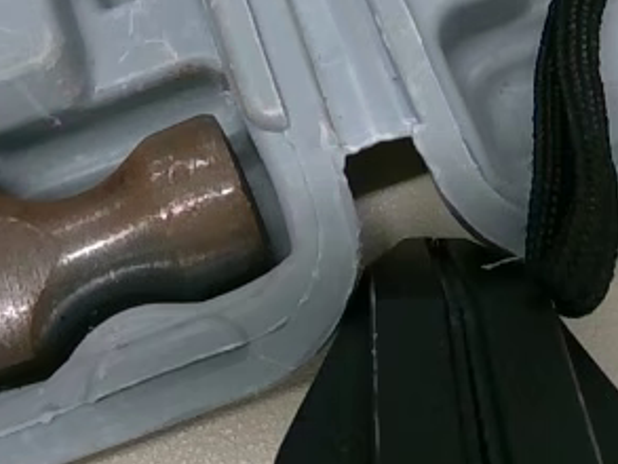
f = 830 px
If I'm looking through this camera, how far away is pixel 87,412? In cm, please. Round it. Don't use digits.

Nine centimetres.

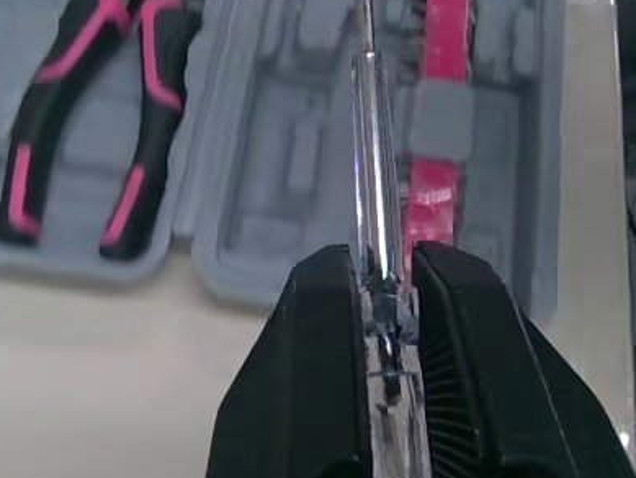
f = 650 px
If I'm looking through this camera, how far away is pixel 550,112? In cm, please. Round it. Don't use digits.

Twenty-three centimetres.

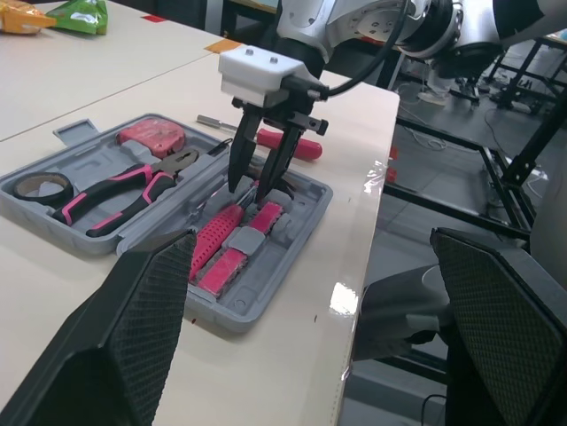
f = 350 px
If I'm looking through this camera, how far away is pixel 40,136? In cm, please. Round it. Don't use digits.

Thirty-seven centimetres.

